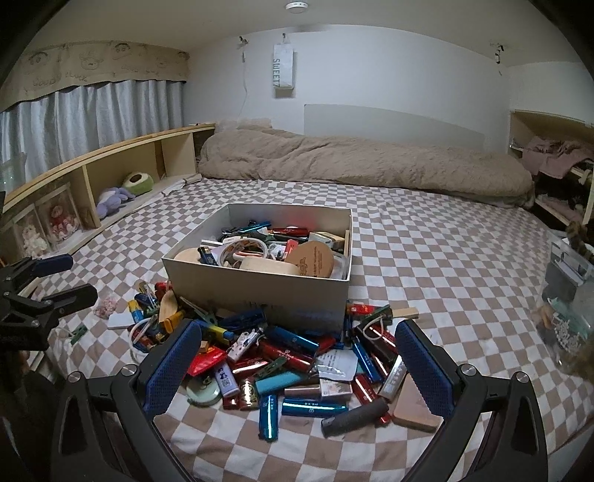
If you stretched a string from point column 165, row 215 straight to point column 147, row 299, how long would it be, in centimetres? 49.4
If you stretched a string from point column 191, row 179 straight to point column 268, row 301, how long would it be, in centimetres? 99.4
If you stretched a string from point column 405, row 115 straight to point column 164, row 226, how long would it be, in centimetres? 136.2
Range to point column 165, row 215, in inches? 29.6
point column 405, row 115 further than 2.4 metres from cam no
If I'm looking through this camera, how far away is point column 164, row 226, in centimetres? 68.1
